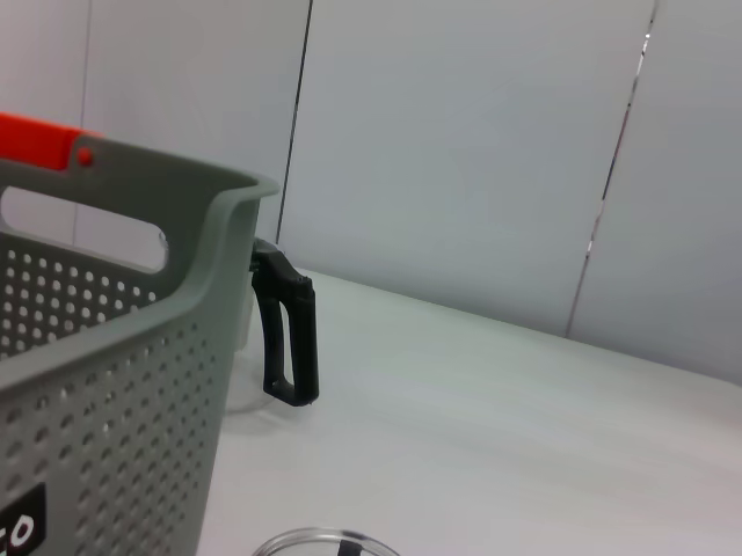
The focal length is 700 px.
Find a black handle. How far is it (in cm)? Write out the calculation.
Pixel: (279, 284)
Opposite edges: (279, 251), (296, 406)
Size in the image = √((296 − 279)² + (406 − 251)²) = 156 px
Real size ≈ 10.9 cm
Distance from the camera = focal length × real size ÷ size in the image = 700 × 10.9 ÷ 156 = 48.9 cm
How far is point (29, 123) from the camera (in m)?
0.369
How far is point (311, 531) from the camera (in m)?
0.389
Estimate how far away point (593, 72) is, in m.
0.790
